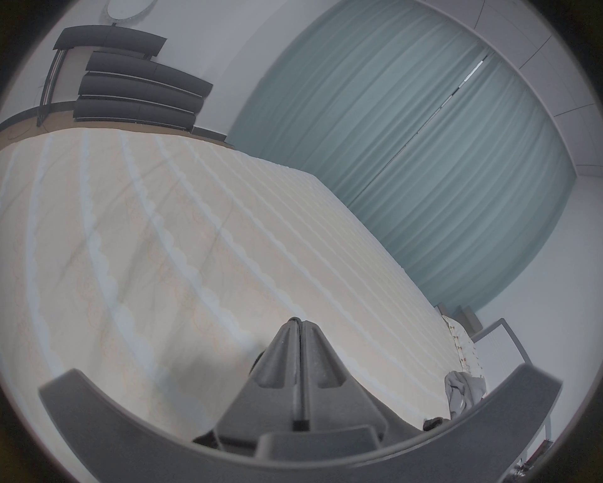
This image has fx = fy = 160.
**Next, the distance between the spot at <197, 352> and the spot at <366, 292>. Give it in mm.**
about 367 mm

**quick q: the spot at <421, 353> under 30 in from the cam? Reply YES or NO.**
YES

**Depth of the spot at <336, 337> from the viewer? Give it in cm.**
about 21.2 cm

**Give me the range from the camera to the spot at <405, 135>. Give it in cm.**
about 101.1 cm

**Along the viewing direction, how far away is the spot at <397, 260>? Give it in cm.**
about 129.5 cm

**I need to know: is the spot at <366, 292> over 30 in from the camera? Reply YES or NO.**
NO

